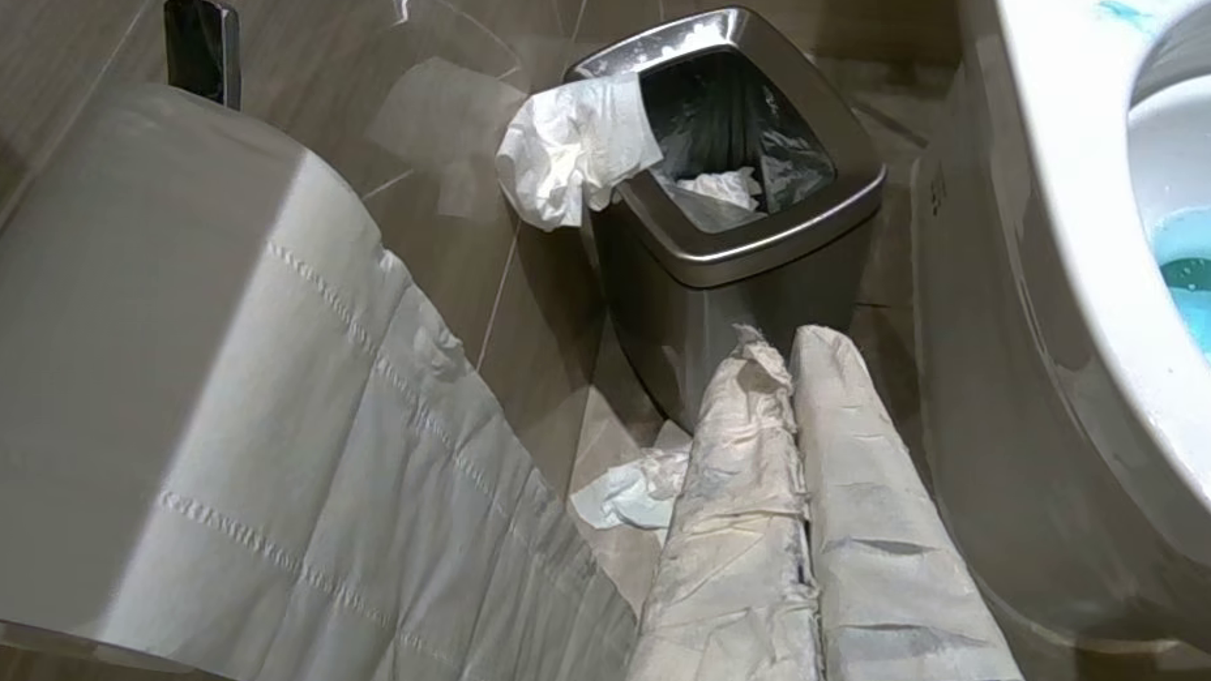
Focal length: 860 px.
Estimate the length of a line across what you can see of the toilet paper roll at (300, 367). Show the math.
Actual span ≈ 10.4 cm
Edges: (218, 674), (349, 190)
Span in pixels = √((349 - 218)² + (674 - 190)²) = 501 px
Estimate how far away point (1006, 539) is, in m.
0.616
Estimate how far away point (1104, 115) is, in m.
0.439
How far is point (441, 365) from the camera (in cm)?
23.7
